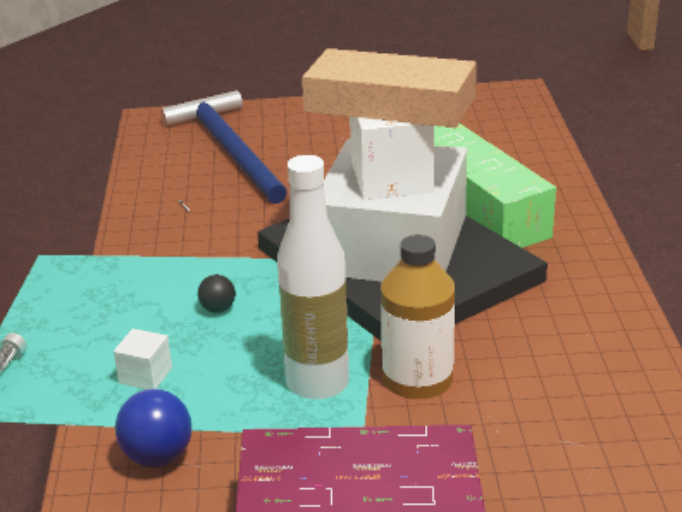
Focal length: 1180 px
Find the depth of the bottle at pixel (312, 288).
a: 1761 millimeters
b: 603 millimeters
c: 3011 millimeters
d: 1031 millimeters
d
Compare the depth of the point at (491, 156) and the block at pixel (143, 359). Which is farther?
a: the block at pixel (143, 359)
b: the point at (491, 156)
b
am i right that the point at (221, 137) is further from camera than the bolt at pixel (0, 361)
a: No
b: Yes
b
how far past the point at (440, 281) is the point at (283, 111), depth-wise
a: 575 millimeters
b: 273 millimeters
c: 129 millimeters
a
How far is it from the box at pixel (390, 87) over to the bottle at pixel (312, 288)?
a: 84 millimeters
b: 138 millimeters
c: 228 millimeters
c
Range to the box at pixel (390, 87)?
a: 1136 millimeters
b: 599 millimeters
a
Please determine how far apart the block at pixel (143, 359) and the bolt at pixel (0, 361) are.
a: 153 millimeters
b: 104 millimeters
a
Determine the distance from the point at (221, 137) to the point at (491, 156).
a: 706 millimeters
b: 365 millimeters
b
